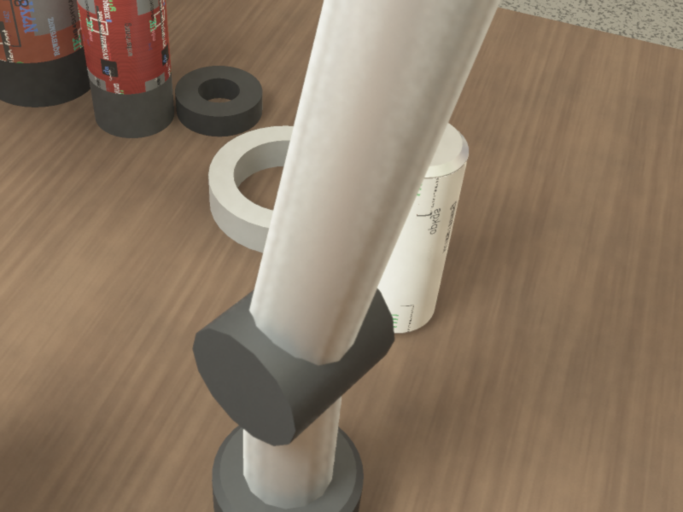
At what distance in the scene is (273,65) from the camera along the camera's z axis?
2.463 feet

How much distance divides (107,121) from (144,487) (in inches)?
11.92

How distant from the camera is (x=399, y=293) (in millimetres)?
524

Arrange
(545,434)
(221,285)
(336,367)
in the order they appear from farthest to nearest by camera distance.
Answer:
(221,285) > (545,434) > (336,367)

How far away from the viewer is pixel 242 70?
0.709 metres

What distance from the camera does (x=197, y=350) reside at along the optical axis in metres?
0.366

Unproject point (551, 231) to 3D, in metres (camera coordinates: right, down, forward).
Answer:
(0.147, -0.017, 0.631)

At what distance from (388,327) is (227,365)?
0.223 feet

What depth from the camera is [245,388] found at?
355 mm

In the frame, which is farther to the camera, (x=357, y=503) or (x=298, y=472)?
(x=357, y=503)

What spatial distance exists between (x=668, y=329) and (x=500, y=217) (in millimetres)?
137

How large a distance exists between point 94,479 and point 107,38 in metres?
0.301

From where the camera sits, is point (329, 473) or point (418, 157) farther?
point (329, 473)

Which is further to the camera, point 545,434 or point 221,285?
point 221,285

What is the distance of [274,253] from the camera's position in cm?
30.8

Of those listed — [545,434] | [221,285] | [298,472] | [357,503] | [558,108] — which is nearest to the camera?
[298,472]

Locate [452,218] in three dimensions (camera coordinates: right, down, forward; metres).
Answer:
(0.062, -0.021, 0.500)

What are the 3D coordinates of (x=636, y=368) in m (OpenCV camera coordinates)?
(0.181, 0.069, 0.550)

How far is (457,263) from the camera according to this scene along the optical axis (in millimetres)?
602

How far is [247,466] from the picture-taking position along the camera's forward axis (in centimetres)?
42.6

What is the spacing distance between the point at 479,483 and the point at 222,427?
0.144 meters

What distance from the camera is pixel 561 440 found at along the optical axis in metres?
0.509

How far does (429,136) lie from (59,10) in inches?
18.62
